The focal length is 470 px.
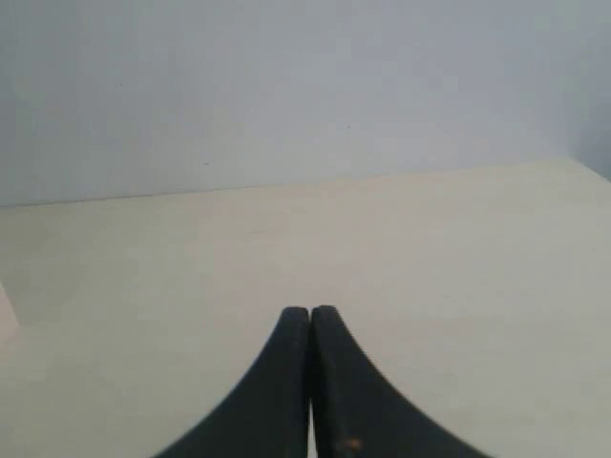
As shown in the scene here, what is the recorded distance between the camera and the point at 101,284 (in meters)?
0.503

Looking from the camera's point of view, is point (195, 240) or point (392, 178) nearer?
point (195, 240)

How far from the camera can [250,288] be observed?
48.0 centimetres

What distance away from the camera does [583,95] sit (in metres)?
0.678

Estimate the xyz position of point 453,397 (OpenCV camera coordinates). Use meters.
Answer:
(0.110, 0.137, 0.347)

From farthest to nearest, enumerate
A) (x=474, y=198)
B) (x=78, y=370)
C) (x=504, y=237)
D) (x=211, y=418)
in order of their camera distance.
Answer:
(x=474, y=198), (x=504, y=237), (x=78, y=370), (x=211, y=418)

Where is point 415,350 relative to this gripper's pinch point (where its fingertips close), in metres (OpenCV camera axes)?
(0.091, 0.083, 0.270)

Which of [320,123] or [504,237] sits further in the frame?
[320,123]

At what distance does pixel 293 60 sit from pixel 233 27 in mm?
88

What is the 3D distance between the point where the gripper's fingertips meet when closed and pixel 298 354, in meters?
0.029

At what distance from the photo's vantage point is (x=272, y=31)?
2.029 ft

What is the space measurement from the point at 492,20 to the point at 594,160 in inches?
11.02

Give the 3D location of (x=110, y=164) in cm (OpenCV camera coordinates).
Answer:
(-28.2, -6.6, 69.1)

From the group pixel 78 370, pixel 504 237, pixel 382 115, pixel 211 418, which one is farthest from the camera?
pixel 382 115

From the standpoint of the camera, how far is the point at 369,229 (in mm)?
573

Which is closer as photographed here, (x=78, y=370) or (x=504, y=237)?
(x=78, y=370)

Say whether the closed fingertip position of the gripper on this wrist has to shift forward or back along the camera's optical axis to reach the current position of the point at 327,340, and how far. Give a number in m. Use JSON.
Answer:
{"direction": "back", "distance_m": 0.023}

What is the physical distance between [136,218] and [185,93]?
0.183 metres

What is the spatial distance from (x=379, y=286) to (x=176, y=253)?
23.9cm

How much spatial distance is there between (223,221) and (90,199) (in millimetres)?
240

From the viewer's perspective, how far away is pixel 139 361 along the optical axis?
39.9 centimetres

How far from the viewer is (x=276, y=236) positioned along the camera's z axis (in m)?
0.572

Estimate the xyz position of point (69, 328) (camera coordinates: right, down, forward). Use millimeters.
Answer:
(-218, 111, 443)

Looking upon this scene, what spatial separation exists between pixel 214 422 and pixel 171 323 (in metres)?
0.392

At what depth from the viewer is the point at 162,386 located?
0.372 m

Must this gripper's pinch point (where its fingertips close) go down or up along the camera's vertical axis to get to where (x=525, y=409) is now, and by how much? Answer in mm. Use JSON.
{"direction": "down", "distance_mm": 107}

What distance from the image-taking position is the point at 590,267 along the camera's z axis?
18.86 inches
